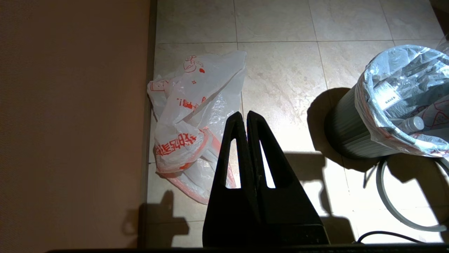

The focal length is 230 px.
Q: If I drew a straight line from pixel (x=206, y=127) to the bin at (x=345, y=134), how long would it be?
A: 16.9 inches
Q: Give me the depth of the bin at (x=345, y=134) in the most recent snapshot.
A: 27.9 inches
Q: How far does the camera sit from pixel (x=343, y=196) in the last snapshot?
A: 28.9 inches
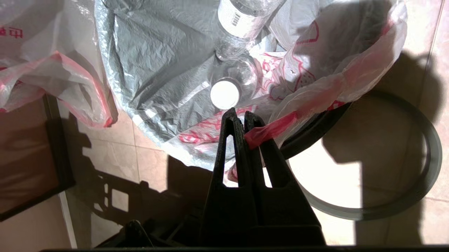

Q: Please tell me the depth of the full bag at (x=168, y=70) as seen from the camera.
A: 11.1 inches
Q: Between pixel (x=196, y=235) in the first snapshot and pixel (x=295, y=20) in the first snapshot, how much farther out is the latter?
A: 12.7 inches
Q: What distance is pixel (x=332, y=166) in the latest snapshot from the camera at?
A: 17.8 inches
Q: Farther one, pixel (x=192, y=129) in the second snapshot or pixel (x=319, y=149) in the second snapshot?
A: pixel (x=319, y=149) in the second snapshot
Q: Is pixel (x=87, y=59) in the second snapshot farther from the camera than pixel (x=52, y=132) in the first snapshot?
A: yes
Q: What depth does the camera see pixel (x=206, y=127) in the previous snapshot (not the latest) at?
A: 28.4 inches
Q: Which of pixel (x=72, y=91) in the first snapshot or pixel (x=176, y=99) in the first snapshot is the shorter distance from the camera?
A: pixel (x=72, y=91) in the first snapshot
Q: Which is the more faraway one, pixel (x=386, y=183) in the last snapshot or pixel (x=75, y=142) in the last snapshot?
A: pixel (x=75, y=142) in the last snapshot
